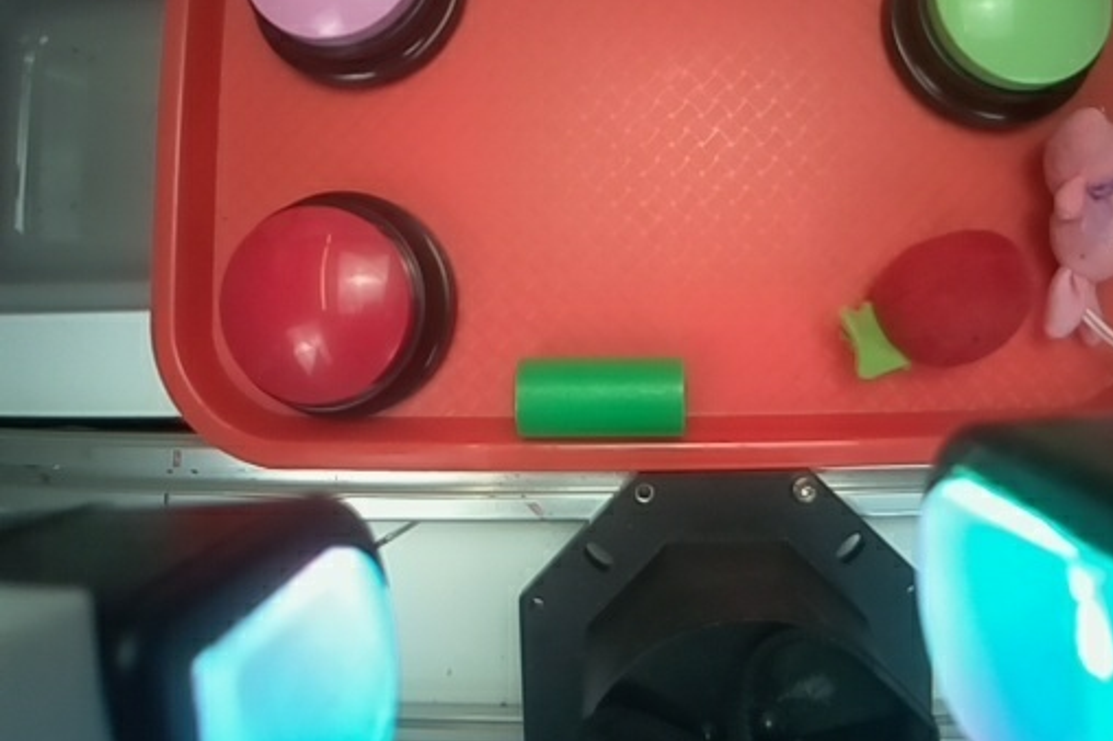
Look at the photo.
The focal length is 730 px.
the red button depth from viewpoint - 240 mm.
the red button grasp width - 69 mm.
